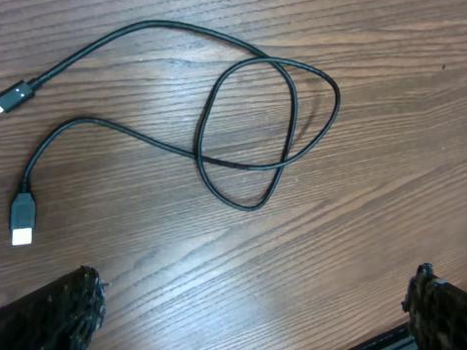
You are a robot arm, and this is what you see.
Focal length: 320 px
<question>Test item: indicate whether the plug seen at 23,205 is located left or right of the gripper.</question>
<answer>left</answer>
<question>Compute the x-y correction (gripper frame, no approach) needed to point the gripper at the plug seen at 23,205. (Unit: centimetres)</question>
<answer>left 17.3 cm, down 5.4 cm</answer>
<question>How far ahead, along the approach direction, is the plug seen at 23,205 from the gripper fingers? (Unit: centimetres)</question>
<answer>approximately 12.9 cm</answer>
